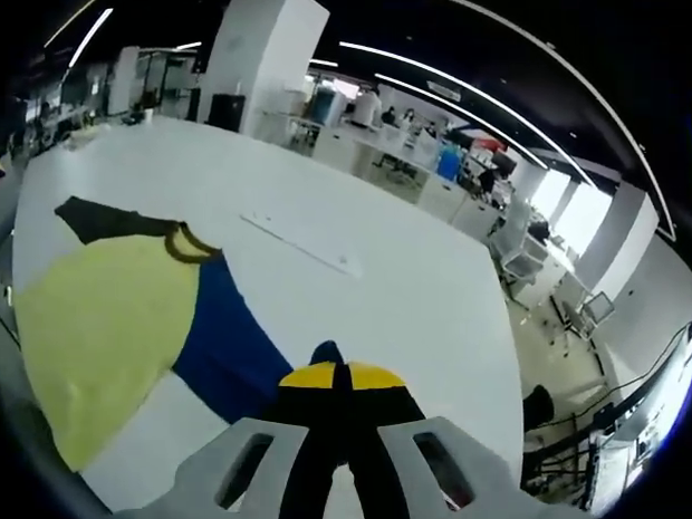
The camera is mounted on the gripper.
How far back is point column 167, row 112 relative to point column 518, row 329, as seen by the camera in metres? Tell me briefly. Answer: Roughly 1.87 m.
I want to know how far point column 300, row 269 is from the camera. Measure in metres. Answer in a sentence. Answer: The depth is 0.43 m.
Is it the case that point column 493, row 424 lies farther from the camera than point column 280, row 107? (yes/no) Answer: No
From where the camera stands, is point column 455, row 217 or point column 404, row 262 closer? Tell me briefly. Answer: Point column 404, row 262, by the look of it.
